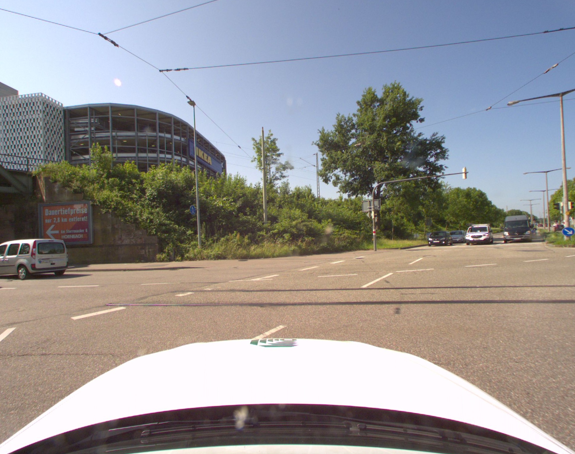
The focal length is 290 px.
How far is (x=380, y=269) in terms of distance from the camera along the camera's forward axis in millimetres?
11344

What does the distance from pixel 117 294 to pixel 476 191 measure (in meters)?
76.3

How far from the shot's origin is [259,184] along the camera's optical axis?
31303 mm

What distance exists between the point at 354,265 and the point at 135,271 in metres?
11.2

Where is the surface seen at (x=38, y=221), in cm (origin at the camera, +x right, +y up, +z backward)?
(-1705, 34, -1844)

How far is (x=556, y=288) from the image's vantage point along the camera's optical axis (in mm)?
6839

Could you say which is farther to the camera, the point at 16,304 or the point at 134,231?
the point at 134,231

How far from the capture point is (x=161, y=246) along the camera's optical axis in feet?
59.1

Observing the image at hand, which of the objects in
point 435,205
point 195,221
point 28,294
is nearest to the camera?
point 28,294

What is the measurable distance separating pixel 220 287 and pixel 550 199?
5823 cm

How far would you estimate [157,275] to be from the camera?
11.8 m

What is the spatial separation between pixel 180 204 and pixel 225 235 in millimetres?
5177

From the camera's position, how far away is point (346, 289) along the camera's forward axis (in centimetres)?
751

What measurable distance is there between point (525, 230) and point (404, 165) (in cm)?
1501

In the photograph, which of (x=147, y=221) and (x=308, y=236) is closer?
(x=147, y=221)

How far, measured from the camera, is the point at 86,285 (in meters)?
9.70

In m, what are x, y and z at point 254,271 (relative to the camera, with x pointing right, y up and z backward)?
(-1.45, -1.90, -12.25)

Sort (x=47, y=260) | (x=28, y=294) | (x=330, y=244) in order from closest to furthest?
(x=28, y=294) → (x=47, y=260) → (x=330, y=244)

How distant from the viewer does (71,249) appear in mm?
13131

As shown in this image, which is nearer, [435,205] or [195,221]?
[195,221]

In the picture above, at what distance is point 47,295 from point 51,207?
13.8 metres

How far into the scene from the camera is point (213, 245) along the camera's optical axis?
1935cm

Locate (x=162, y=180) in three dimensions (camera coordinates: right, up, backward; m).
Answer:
(-9.46, 3.48, -20.96)
